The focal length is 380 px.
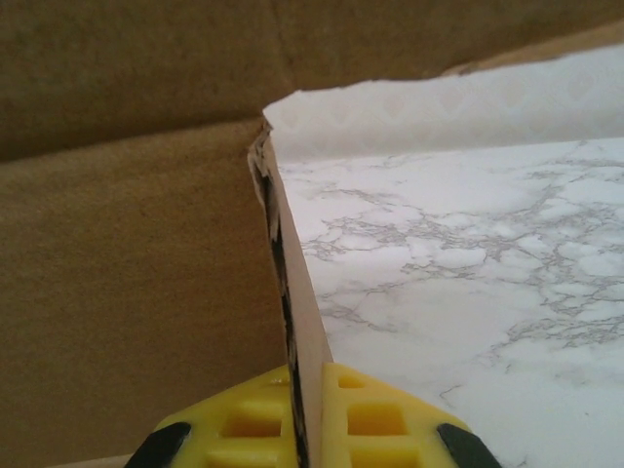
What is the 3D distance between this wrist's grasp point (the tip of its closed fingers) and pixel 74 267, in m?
0.066

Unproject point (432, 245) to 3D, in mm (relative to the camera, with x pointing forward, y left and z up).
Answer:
(317, -100, -7)

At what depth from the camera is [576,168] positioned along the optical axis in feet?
1.213

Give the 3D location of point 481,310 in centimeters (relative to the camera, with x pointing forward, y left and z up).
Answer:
(25.6, -11.4, -4.9)

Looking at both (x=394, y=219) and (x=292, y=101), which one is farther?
(x=292, y=101)

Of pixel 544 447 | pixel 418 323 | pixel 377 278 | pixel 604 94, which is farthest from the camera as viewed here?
pixel 604 94

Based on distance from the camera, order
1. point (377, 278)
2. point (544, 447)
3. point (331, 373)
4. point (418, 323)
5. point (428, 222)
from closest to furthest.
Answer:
point (331, 373) → point (544, 447) → point (418, 323) → point (377, 278) → point (428, 222)

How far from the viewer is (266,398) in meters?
0.073

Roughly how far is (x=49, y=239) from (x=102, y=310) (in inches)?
0.96

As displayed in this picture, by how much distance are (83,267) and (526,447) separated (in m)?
0.209

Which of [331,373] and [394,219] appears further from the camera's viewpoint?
[394,219]

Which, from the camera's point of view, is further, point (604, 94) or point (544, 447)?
point (604, 94)

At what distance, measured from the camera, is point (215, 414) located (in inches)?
2.65

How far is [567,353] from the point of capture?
22.1 centimetres

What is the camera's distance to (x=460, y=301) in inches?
10.44

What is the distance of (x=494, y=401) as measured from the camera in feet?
0.678

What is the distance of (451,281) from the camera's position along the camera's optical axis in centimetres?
28.1

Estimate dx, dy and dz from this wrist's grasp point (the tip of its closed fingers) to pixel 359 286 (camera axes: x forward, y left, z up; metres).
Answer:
(0.201, -0.036, -0.001)

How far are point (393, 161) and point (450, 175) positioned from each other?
7.2 cm

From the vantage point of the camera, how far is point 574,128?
42.1 centimetres

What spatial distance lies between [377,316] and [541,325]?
10.2 centimetres

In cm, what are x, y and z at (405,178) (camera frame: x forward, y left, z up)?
(40.9, -9.9, 6.2)

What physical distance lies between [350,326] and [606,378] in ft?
0.480

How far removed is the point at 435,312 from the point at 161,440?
9.05 inches

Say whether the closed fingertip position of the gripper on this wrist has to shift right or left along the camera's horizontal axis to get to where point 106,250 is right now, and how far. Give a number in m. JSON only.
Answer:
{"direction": "left", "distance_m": 0.049}

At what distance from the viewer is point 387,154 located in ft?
1.513

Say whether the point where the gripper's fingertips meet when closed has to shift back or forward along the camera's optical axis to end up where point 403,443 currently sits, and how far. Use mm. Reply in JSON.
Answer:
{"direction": "back", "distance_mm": 35}
